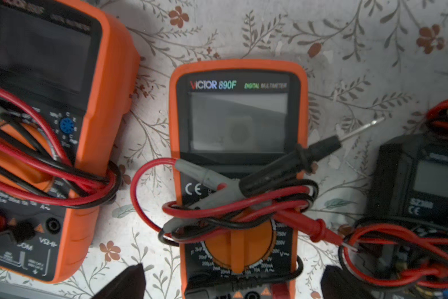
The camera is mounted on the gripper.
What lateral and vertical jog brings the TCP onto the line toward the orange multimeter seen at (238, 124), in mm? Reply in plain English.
Relative to where the gripper currently aims, the orange multimeter seen at (238, 124) lies 2mm to the right and 55mm up.
